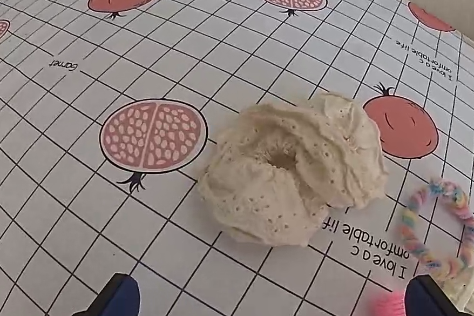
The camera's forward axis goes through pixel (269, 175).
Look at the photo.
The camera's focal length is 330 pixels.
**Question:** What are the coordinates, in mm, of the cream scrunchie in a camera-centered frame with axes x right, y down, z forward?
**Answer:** (12, -8, 174)

